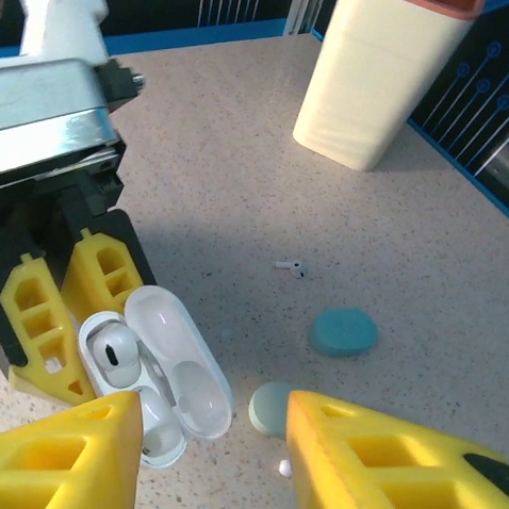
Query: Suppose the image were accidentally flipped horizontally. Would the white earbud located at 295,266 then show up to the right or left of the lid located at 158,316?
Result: left
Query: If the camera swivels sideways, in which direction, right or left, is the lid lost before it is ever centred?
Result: right
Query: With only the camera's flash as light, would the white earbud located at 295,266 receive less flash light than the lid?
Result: yes
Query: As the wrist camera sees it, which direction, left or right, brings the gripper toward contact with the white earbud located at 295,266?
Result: right
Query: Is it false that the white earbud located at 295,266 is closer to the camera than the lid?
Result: yes
